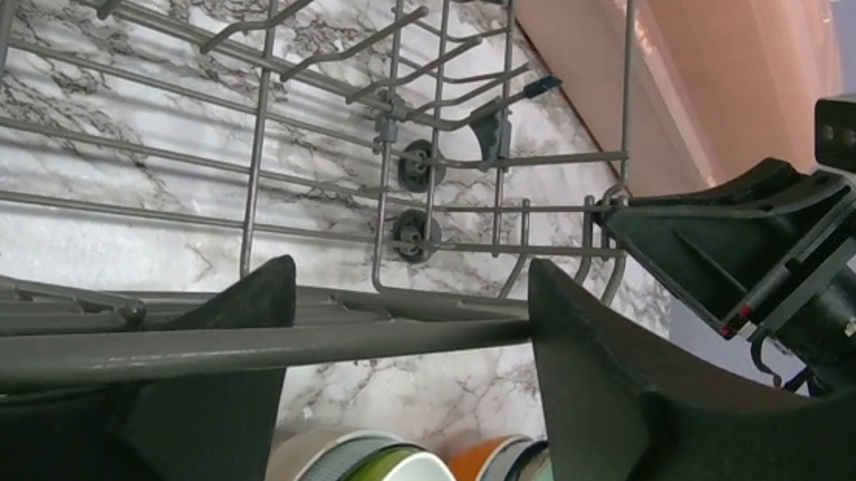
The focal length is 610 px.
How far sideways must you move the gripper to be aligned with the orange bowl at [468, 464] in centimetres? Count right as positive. +2.7
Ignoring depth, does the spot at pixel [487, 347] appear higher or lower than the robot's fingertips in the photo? Lower.
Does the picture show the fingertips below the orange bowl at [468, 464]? No.
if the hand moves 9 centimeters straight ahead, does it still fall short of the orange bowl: No.
